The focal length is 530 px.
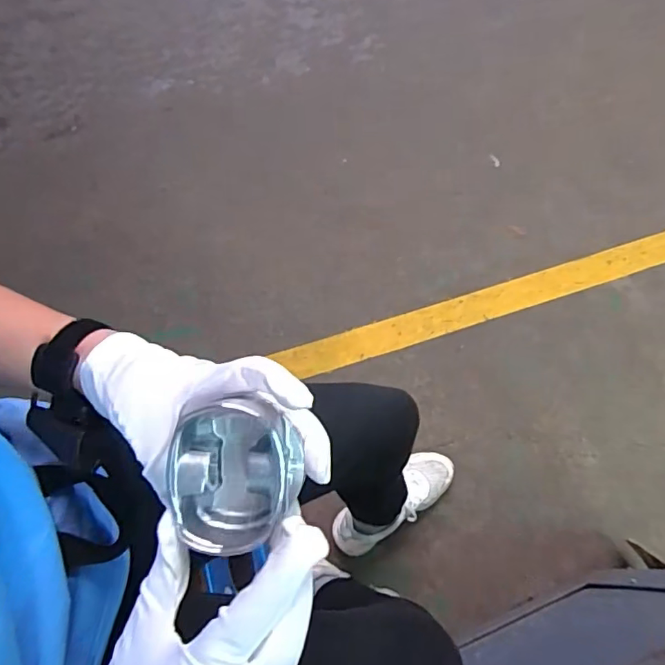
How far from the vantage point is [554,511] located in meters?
1.032

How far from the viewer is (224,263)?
122.0cm

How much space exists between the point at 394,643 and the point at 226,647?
0.357 metres

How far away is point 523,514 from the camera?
41.13 inches

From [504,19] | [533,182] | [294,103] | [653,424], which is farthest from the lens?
[504,19]

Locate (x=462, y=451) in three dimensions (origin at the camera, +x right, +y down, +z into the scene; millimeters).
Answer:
(261, 239, 1054)

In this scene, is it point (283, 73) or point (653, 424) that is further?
point (283, 73)

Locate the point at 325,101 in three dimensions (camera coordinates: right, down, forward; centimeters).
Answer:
(-1.9, -65.8, 149.6)

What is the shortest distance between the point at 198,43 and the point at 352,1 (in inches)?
20.44

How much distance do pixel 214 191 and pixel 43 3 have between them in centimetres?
97.1

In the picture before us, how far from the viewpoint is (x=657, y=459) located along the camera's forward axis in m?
1.056

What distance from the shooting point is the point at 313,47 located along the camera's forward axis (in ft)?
5.206

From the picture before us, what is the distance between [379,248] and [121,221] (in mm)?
645

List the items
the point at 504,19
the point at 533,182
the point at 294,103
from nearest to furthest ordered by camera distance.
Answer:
the point at 533,182
the point at 294,103
the point at 504,19

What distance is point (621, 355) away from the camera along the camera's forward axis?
116.1 cm

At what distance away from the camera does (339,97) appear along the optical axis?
150.7 centimetres

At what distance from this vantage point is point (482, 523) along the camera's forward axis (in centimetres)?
104.4

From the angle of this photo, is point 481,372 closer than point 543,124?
Yes

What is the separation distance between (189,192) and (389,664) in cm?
119.9

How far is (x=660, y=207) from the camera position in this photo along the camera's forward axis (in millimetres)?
1323

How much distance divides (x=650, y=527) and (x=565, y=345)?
39.1cm

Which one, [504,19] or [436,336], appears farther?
[504,19]

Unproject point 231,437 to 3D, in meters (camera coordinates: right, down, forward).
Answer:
(-0.059, 0.061, 0.307)
